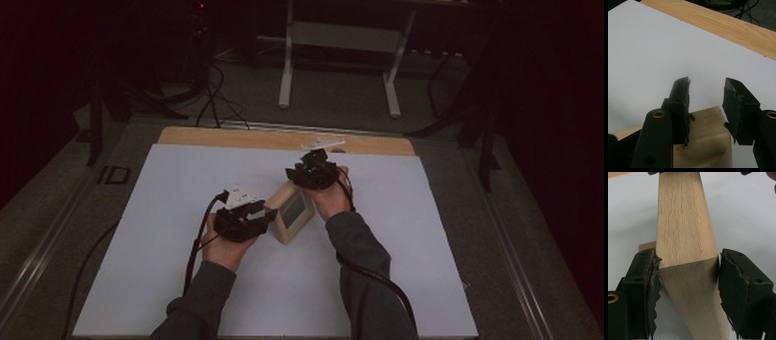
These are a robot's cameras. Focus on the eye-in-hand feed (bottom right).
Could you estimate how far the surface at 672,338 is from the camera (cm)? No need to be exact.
18

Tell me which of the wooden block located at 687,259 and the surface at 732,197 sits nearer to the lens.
wooden block located at 687,259

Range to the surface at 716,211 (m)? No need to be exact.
0.33

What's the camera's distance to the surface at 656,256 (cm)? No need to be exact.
10

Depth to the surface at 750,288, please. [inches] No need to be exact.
3

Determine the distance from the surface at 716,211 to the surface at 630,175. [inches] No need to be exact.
7

